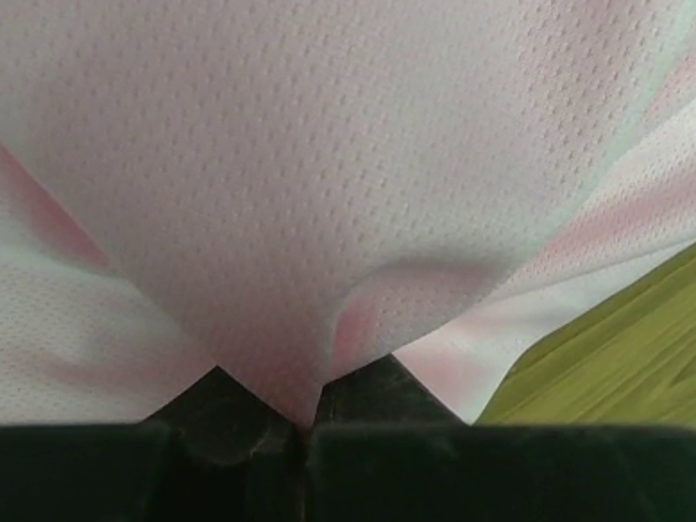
Estimate the camera's range to pixel (623, 431). I need it in m.
=> Pixel (623, 431) is at a depth of 0.03m.
Tell me the distance from the viewpoint to pixel (83, 320). I need it in m.
=> Measured from the camera, pixel (83, 320) is 0.14m away.
what is the distance from camera to pixel (324, 347) minus the distance to pixel (158, 508)
I need it in m.
=> Along the optical axis, pixel (324, 347) is offset behind pixel (158, 508) by 0.06m.
How far is pixel (172, 299) from me, looking through this camera (m)?
=> In camera coordinates, pixel (172, 299) has a depth of 0.11m.
How far do you reckon pixel (623, 431) is from pixel (172, 299) (m)?
=> The distance separating pixel (623, 431) and pixel (172, 299) is roughly 0.08m.
